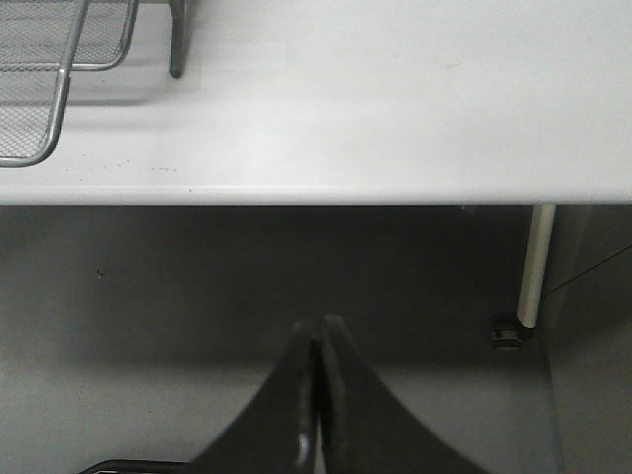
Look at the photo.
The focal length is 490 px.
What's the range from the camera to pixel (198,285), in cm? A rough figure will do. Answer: 116 cm
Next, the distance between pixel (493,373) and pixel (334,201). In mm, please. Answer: 826 mm
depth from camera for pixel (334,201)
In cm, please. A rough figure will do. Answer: 39 cm
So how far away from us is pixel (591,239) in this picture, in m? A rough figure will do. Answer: 0.76 m
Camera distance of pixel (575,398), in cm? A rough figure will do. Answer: 88 cm
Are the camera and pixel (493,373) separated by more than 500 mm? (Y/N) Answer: Y
